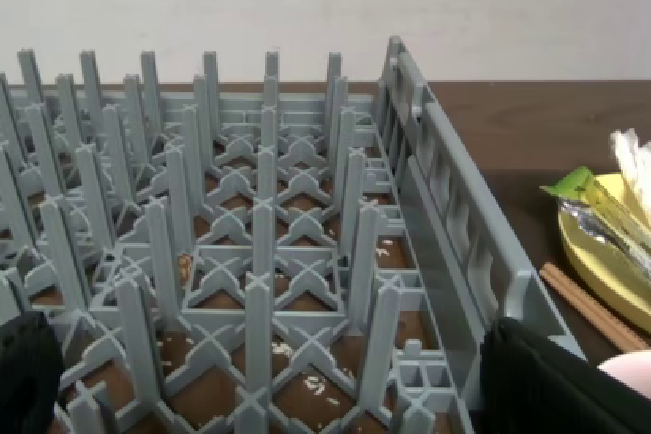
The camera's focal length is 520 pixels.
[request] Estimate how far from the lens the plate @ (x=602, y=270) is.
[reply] 32.4 cm
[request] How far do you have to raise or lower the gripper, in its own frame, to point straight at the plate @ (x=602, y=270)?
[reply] 13.4 cm down
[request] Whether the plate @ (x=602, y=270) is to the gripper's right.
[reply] Yes
